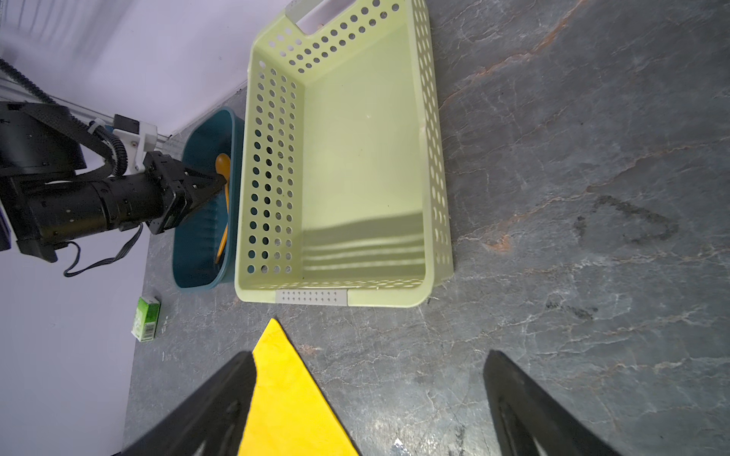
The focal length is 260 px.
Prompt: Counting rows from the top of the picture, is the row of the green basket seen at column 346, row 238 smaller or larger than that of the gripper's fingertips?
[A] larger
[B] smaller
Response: B

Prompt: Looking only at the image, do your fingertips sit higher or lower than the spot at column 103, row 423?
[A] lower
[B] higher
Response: B

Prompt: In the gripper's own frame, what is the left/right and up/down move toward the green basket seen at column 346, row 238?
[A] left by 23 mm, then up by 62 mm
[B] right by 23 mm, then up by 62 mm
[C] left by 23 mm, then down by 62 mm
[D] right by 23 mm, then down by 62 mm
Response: C

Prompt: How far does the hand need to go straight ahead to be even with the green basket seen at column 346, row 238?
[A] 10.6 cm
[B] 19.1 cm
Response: B

